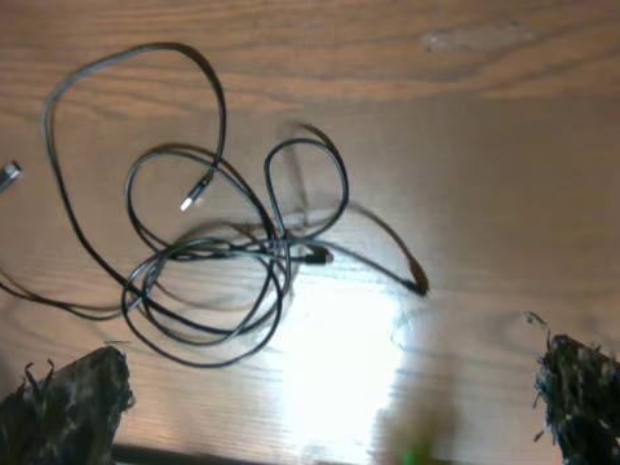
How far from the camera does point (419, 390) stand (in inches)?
15.75

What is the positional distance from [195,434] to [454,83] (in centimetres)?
45.3

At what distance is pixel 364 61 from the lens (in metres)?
0.337

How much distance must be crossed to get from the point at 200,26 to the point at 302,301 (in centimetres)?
26.3

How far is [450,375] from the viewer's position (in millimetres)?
389

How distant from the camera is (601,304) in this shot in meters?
0.340

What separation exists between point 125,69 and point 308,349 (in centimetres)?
31.6

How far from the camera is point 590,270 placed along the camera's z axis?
336mm

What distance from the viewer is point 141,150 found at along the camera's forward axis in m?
0.404

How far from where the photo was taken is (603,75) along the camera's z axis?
0.300 metres

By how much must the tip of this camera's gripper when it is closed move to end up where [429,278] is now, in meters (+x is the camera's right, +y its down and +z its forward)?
(0.104, 0.006, 0.275)

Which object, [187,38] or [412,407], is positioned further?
[412,407]

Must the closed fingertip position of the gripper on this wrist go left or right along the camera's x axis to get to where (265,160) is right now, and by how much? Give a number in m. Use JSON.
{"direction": "left", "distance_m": 0.042}

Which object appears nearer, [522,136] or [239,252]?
[522,136]

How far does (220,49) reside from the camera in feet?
1.186

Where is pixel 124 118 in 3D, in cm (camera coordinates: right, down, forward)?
(-17.5, -10.8, 39.9)

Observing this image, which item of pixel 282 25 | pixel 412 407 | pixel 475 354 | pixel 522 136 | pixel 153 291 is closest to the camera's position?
pixel 522 136

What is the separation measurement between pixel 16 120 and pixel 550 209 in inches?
20.12

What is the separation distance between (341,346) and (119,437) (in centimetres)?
31.3

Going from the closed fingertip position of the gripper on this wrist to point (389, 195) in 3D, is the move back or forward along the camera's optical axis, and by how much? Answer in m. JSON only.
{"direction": "forward", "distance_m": 0.265}

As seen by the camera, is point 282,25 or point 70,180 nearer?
point 282,25

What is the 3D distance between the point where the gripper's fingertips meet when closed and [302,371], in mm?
347

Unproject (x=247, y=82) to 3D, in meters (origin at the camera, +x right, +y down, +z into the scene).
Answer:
(-0.054, -0.130, 0.363)

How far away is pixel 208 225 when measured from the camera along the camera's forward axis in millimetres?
408

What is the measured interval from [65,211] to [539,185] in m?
0.455

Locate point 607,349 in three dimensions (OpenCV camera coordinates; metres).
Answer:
(0.254, 0.100, 0.348)

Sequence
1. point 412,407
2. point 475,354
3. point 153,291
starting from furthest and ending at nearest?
point 153,291
point 412,407
point 475,354
